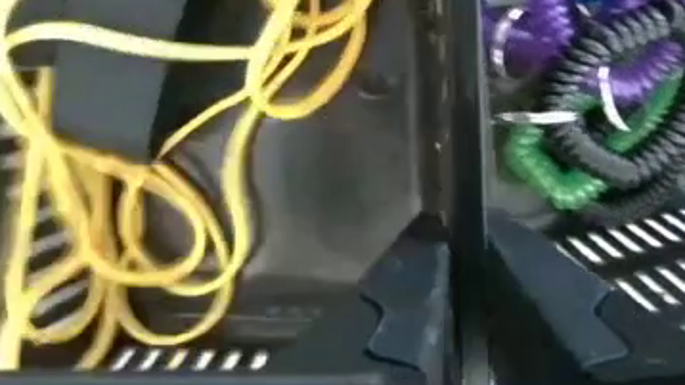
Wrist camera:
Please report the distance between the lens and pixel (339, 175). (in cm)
Pixel (339, 175) sits about 17.4 cm away.
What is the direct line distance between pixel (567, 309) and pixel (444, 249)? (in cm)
About 2.4 cm.
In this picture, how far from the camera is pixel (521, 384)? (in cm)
Pixel (521, 384) sits about 8.0 cm away.
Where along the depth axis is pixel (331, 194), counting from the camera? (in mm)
Depth: 176 mm.
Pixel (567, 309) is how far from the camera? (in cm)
Estimated at 6.8 cm.
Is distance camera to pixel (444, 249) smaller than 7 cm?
Nope
